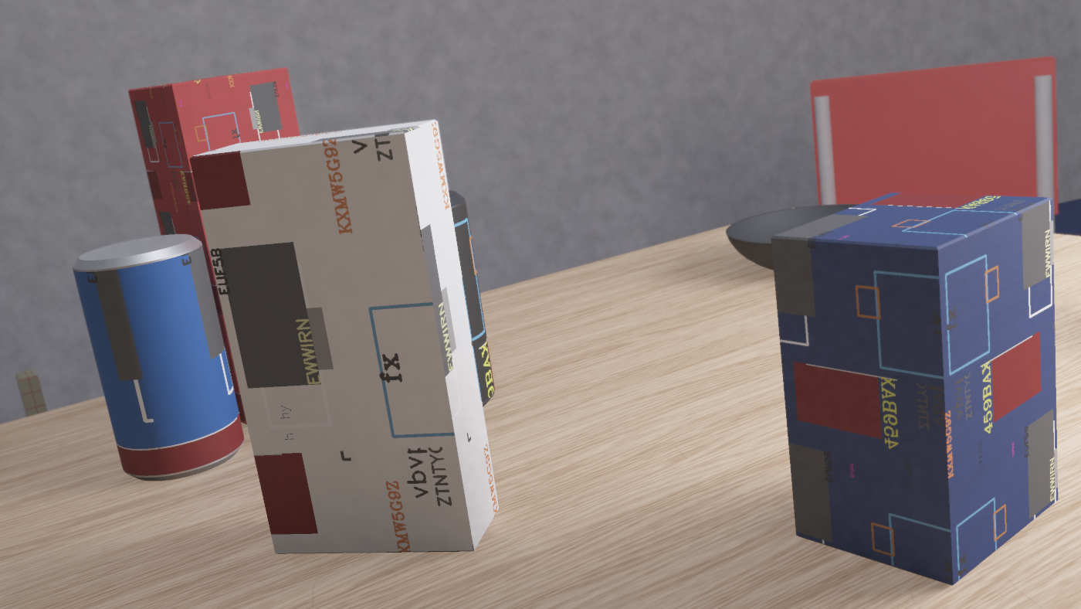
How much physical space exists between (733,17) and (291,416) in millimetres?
3722

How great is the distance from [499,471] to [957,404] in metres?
0.23

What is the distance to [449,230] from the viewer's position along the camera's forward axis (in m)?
0.45

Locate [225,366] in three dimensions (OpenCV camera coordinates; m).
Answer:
(-0.172, 0.034, 0.595)

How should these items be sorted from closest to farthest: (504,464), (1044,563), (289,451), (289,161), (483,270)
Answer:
(1044,563)
(289,161)
(289,451)
(504,464)
(483,270)

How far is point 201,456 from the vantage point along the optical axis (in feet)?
1.90

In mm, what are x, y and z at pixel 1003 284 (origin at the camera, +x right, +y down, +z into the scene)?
(161, -7, 379)

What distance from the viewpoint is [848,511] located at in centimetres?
40.4

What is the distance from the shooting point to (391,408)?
44.2cm

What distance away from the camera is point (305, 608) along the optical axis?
426mm

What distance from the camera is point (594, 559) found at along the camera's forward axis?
433 mm

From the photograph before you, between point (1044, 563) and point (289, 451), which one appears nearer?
point (1044, 563)

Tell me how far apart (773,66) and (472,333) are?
11.927 ft

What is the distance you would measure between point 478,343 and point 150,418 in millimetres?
178

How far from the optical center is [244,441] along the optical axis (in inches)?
24.55

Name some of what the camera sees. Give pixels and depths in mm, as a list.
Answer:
- can [160, 355]: 561 mm

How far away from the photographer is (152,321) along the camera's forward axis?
0.56 meters

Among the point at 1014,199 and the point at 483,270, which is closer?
the point at 1014,199
